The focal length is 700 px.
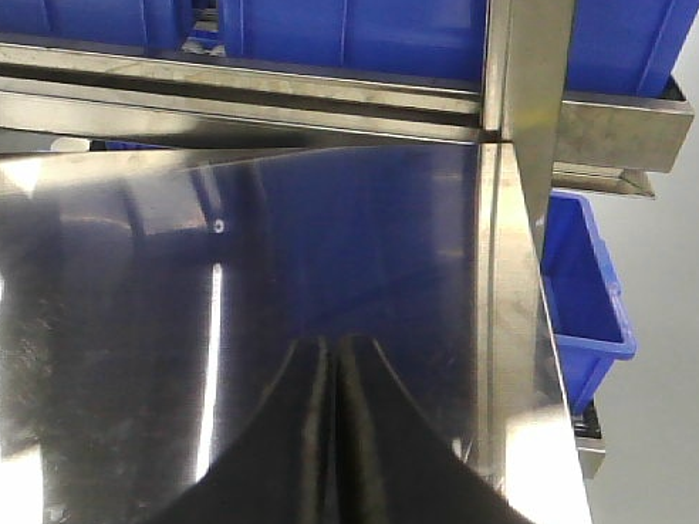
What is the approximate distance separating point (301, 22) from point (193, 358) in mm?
368

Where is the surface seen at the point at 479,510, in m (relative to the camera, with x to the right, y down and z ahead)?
(0.013, 0.024, 0.071)

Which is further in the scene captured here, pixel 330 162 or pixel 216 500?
pixel 330 162

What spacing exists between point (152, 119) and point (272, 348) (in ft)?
1.012

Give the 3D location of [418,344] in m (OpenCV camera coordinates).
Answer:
(0.043, 0.052, 0.451)

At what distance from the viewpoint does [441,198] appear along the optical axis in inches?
22.25

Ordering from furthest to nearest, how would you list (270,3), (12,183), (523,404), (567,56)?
1. (270,3)
2. (12,183)
3. (567,56)
4. (523,404)

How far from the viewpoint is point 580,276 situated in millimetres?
1207

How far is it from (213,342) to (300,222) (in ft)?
0.442

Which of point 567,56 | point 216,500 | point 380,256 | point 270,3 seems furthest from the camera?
point 270,3

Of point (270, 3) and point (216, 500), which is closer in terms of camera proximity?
point (216, 500)

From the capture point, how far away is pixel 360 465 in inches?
3.27

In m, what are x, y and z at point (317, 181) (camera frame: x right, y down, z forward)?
(-0.027, -0.069, 0.594)

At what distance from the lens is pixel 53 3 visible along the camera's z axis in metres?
0.675

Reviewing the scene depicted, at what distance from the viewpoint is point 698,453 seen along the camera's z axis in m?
1.250

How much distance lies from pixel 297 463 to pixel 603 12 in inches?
25.40

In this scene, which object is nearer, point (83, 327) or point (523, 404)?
point (523, 404)

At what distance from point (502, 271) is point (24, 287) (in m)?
0.341

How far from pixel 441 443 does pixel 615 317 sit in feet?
3.437

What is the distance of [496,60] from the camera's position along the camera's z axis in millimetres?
571

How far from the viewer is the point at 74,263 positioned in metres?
0.525

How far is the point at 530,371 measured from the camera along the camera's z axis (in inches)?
16.93

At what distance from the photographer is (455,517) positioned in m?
0.069
